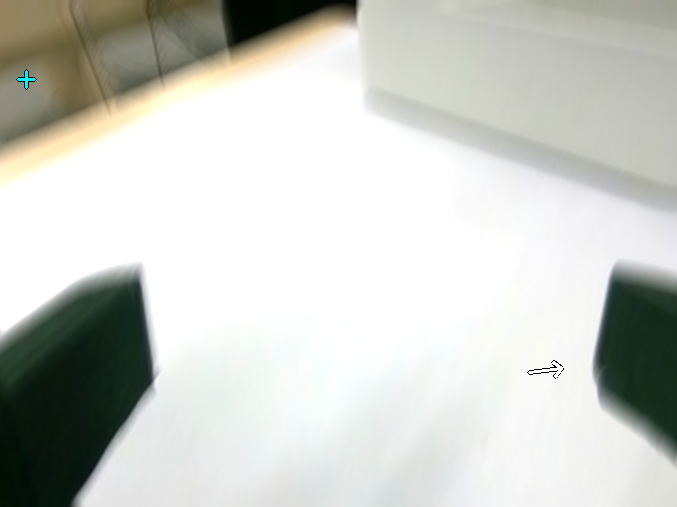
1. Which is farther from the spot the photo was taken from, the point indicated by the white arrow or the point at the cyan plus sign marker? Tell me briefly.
The point at the cyan plus sign marker, by depth.
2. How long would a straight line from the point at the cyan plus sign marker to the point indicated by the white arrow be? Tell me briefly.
roughly 97.1in
